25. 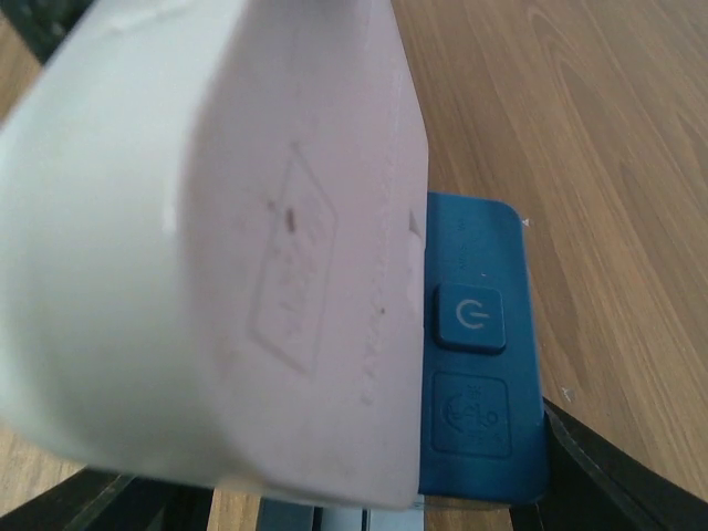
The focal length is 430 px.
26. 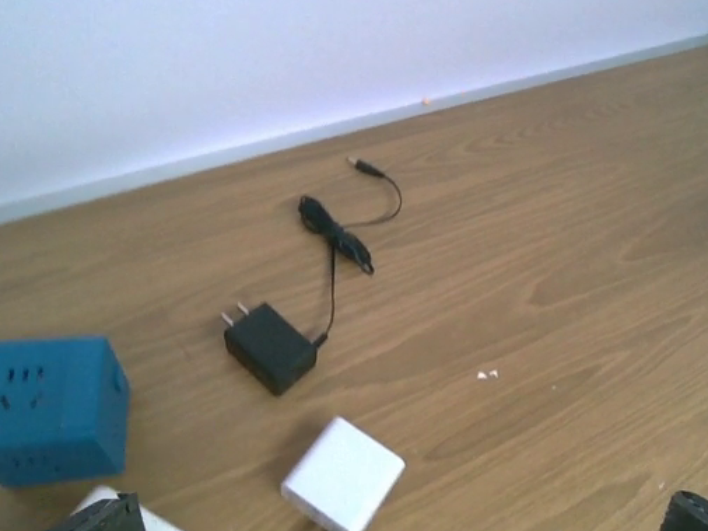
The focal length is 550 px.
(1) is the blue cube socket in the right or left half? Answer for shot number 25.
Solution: right
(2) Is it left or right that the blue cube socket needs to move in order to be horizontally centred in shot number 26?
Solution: right
